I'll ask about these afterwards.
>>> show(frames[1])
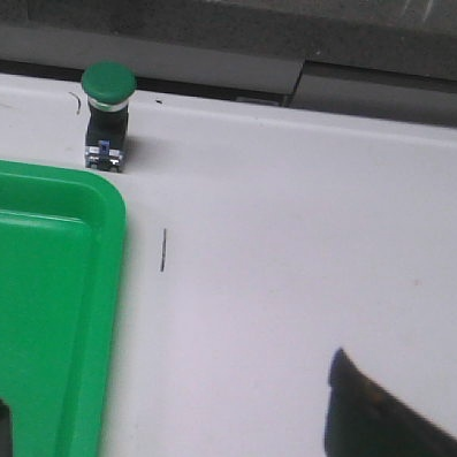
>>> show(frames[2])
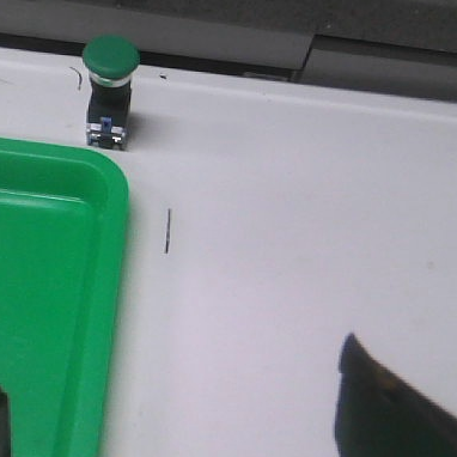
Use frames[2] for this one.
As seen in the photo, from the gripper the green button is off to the left.
